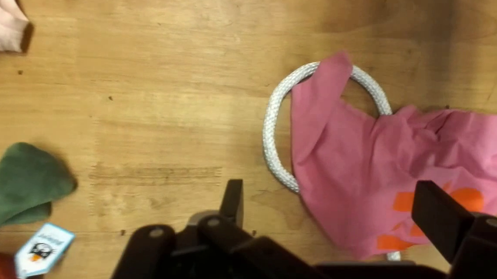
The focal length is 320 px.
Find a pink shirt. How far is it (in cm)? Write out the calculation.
Location: (359, 163)
Edges: (277, 178), (496, 115)
Apparent span = √((496 - 277)² + (178 - 115)²) = 228 px
Physical span ≈ 25.8 cm
Depth = focal length × physical span / apparent span = 320 × 25.8 / 228 = 36.2 cm
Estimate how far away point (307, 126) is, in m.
0.351
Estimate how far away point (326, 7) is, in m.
0.362
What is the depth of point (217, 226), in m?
0.113
